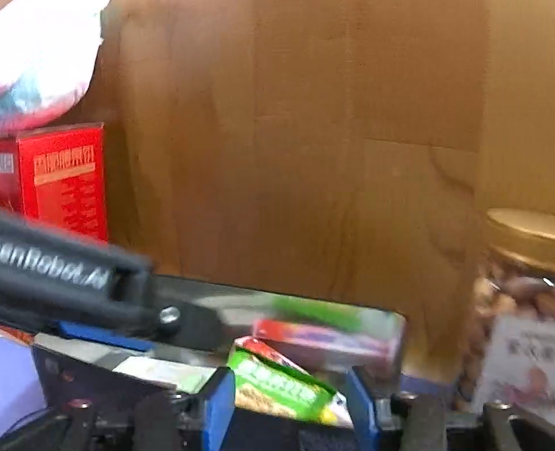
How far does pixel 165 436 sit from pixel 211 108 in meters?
0.314

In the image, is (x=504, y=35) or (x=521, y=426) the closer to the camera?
(x=521, y=426)

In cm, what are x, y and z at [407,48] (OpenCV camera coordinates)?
(9.0, -12.8, 27.4)

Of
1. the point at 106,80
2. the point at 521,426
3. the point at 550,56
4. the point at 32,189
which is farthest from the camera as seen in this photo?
the point at 106,80

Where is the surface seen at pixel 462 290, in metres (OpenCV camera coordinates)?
(0.146, 0.049, 0.311)

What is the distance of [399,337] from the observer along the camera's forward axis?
250 mm

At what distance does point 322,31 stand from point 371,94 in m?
0.060

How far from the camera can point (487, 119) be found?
0.268 m

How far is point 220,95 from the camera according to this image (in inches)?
13.52

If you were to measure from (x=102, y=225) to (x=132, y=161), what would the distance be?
0.228 feet

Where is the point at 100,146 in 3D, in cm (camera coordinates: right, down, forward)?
(-16.3, -7.6, 36.8)

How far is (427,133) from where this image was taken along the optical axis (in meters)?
0.288

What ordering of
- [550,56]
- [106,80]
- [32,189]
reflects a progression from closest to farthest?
[550,56] → [32,189] → [106,80]

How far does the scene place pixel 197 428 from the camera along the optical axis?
3.35 inches

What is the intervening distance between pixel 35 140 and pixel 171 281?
0.161 meters

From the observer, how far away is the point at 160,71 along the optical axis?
1.181 ft

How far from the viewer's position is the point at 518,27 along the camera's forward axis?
0.239 m

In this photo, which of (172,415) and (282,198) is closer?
(172,415)

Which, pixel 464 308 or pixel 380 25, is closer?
pixel 380 25

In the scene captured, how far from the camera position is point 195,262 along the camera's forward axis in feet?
1.319

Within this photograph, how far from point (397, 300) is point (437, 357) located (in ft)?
0.205

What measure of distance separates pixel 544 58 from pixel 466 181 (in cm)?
11.1

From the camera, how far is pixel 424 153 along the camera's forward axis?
0.294 m
